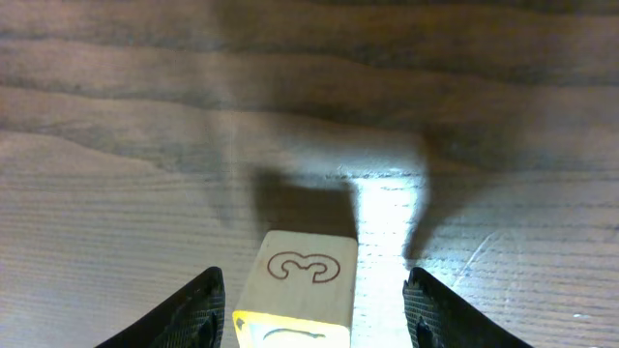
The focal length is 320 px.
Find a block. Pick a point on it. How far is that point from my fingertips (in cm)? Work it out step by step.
Where the fingertips would meet: pixel (308, 285), depth: about 9.5 cm
Block: pixel (293, 313), depth: about 7.7 cm
Ahead = object depth - fingertip depth = 7.7 - 9.5 = -1.8 cm
Right of the fingertips: about -0.4 cm
Down from the fingertips: about 0.1 cm
Distance = sqrt(ahead^2 + right^2 + down^2) = sqrt((-1.8)^2 + (-0.4)^2 + 0.1^2) = 1.8 cm
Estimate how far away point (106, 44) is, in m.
0.08
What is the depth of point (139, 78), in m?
0.08
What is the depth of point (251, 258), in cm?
11.1
